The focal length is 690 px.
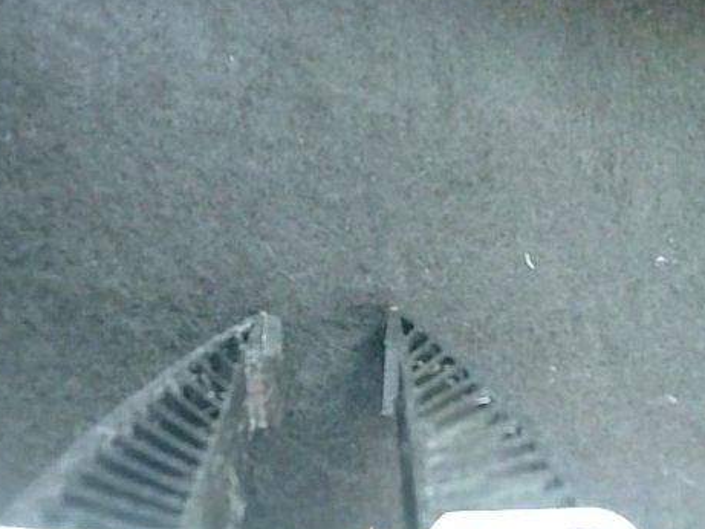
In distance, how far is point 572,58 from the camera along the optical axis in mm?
157

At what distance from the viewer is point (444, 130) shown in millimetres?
151

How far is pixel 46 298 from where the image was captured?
0.455 feet

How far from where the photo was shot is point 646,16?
0.159 meters

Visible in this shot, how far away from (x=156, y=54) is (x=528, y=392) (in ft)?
0.347

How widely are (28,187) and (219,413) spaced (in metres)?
0.069

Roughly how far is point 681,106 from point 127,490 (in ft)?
0.451

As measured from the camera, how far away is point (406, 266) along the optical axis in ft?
0.481

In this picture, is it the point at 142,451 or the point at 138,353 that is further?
the point at 138,353

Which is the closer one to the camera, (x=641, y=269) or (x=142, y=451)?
(x=142, y=451)

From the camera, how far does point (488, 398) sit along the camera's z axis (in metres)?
0.113

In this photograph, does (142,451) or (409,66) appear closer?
(142,451)

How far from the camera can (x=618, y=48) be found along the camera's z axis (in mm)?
158

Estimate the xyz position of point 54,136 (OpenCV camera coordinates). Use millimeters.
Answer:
(-63, -27, 142)

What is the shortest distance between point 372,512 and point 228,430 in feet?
0.153

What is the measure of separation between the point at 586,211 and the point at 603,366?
0.106ft

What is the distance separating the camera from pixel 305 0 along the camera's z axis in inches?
5.99

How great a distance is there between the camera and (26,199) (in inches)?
5.49

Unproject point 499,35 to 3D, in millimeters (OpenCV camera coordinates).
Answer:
(33, -52, 156)

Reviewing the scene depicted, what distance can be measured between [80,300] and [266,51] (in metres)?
0.066

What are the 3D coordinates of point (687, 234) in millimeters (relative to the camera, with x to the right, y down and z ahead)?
(72, -7, 154)
